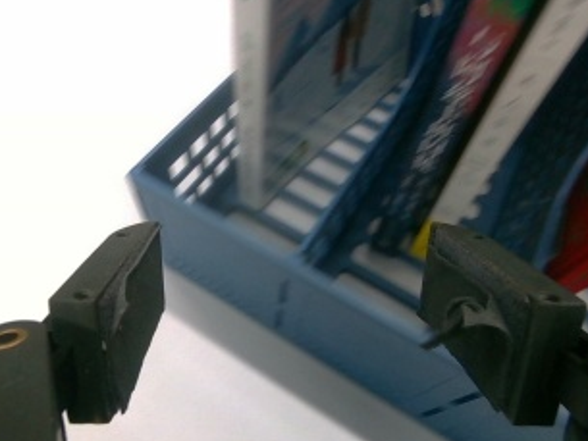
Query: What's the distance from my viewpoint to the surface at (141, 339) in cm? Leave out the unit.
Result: 8.3
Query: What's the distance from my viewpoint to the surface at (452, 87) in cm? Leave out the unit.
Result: 16.6
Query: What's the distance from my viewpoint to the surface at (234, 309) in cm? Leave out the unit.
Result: 24.3
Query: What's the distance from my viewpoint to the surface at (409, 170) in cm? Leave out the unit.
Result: 20.4
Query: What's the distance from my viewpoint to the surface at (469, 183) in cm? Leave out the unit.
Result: 20.6
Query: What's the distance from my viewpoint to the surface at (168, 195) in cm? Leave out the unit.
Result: 17.6
